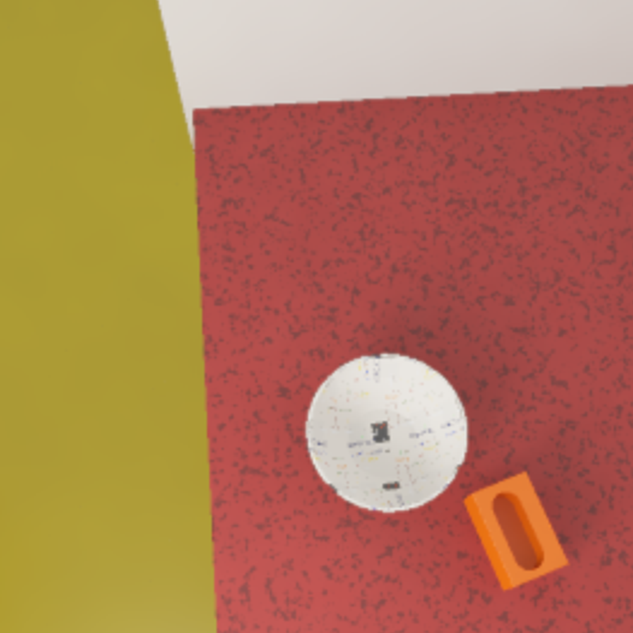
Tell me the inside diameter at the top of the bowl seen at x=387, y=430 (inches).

6.2

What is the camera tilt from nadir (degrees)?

21

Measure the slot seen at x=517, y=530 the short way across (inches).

1.2

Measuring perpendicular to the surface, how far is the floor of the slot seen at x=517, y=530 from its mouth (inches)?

1.2

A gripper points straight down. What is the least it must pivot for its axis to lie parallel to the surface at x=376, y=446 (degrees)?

90

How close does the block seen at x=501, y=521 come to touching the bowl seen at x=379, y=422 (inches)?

1.0

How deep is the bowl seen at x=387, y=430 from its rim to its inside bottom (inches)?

2.2

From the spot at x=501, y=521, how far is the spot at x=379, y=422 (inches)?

6.6

